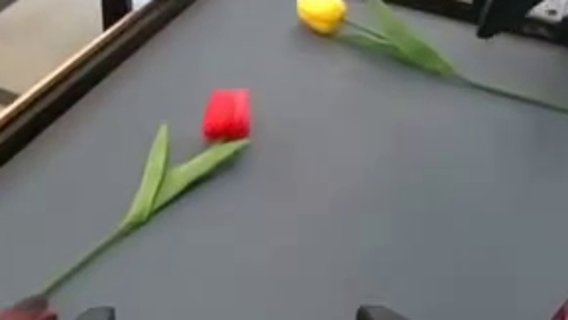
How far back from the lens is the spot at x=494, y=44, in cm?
64.9 centimeters
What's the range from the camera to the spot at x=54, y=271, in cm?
37.7 centimeters
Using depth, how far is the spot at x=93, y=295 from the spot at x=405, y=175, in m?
0.244 meters
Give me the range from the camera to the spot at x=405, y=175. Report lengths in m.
0.488 meters
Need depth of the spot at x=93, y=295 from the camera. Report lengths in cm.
36.8 centimeters
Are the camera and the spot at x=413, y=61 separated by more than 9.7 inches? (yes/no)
Yes
